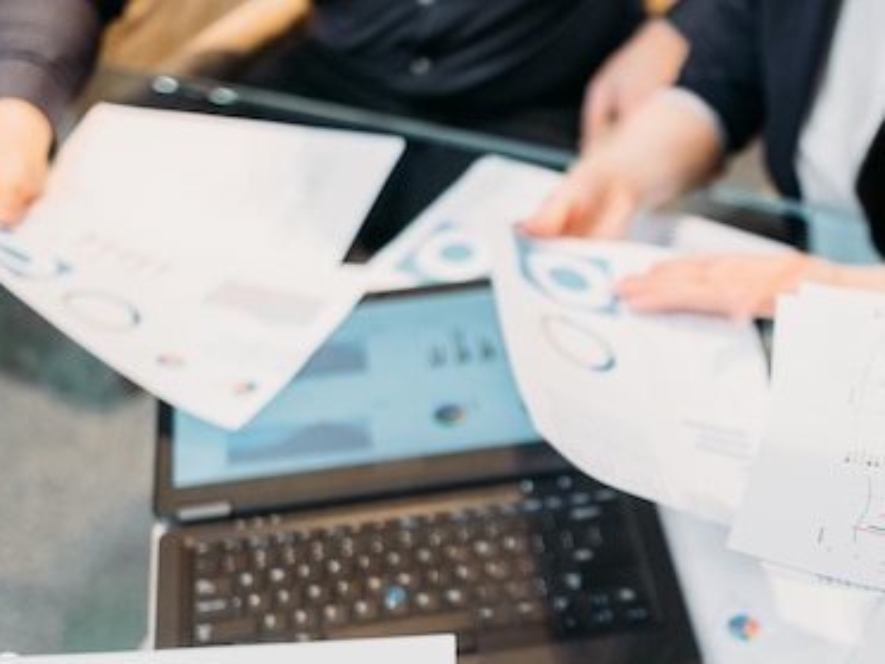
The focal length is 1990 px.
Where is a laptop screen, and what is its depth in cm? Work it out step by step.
Location: (367, 408)
Endpoints: (158, 489), (505, 355)
Apparent size = sqrt((505 - 158)^2 + (489 - 355)^2) = 372 px
True size: about 25.0 cm
Distance from the camera = focal length * true size / apparent size = 1990 * 25.0 / 372 = 133.7 cm
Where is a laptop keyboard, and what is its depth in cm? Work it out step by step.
Location: (429, 574)
Endpoints: (196, 589), (634, 555)
Apparent size = sqrt((634 - 196)^2 + (589 - 555)^2) = 439 px
True size: about 27.3 cm
Distance from the camera = focal length * true size / apparent size = 1990 * 27.3 / 439 = 123.8 cm
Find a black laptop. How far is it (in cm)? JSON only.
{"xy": [429, 536], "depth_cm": 125.9}
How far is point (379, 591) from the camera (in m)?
1.23
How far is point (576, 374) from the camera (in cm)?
124.9
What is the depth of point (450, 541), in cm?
125.7
